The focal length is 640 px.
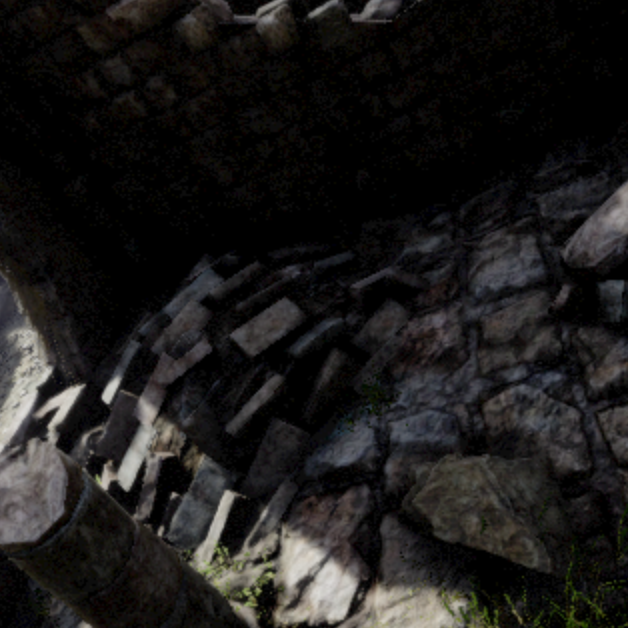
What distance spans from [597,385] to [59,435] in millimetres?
5391

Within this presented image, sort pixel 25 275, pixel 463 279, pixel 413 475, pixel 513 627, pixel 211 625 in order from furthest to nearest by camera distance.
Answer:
pixel 25 275 → pixel 463 279 → pixel 413 475 → pixel 211 625 → pixel 513 627

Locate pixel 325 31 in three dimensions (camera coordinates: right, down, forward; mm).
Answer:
(119, -3025, 6586)

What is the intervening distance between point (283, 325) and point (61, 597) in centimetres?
327

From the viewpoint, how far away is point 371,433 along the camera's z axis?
5593 mm

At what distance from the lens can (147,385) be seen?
6673mm

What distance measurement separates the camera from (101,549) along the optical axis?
367 centimetres

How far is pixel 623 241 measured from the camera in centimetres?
521

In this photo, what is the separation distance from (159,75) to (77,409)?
3867 millimetres

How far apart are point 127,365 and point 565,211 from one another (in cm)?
483

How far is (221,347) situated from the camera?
21.5 feet

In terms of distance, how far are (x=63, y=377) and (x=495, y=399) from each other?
5152 millimetres

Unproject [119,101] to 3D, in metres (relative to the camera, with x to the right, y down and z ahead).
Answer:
(-2.28, -2.51, 7.30)

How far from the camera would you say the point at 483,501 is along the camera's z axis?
170 inches

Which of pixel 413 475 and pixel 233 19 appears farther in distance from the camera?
pixel 233 19

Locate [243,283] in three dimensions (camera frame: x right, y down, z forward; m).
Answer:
(-0.79, -0.37, 7.12)

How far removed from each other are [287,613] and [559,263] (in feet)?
12.3

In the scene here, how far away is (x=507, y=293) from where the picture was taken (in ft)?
19.6

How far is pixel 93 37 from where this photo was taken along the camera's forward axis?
6828 mm

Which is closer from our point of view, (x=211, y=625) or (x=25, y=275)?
(x=211, y=625)

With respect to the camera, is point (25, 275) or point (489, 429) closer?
point (489, 429)

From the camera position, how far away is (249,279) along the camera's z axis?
717cm

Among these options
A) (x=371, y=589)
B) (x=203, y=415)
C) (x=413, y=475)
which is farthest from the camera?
(x=203, y=415)
